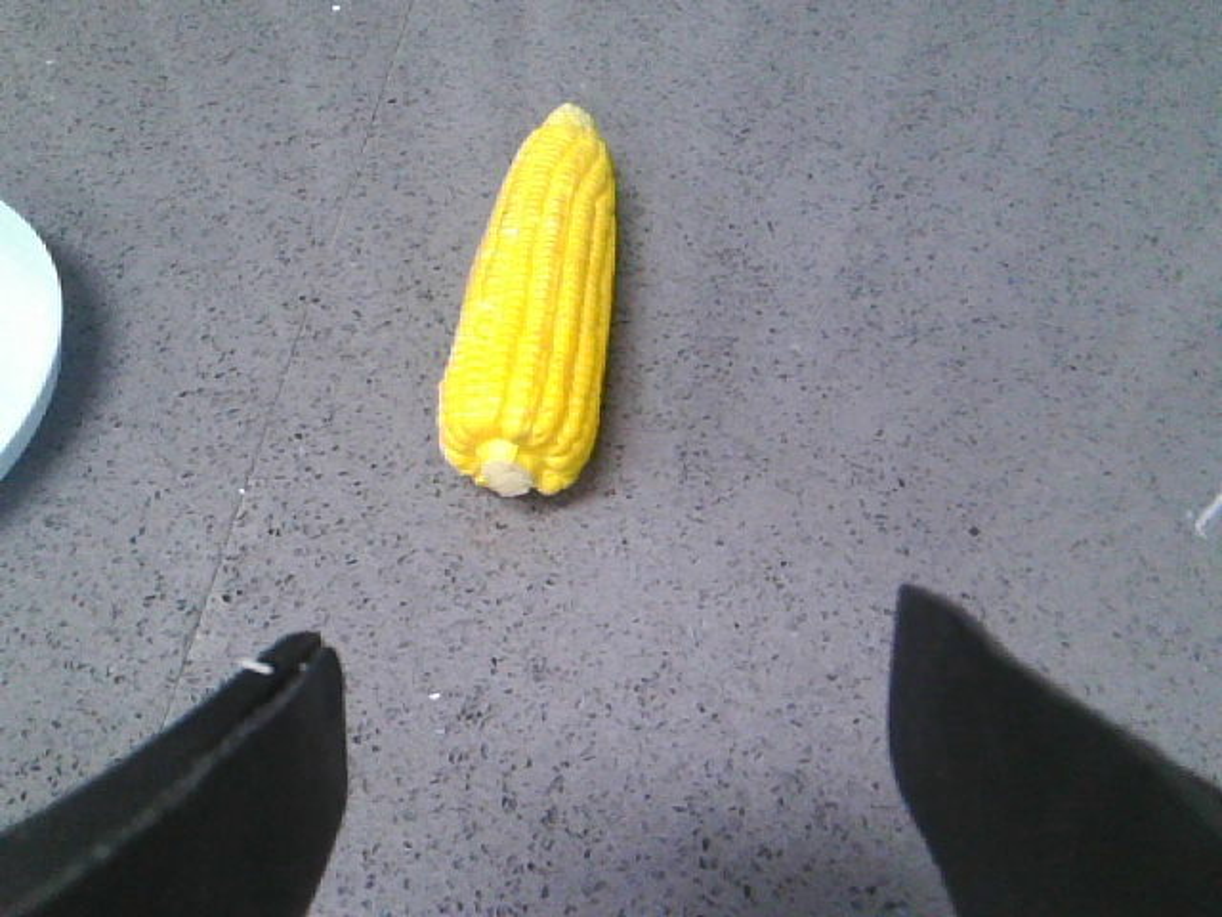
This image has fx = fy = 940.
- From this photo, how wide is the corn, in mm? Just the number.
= 48
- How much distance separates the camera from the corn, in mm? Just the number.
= 286
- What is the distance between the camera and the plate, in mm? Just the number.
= 334
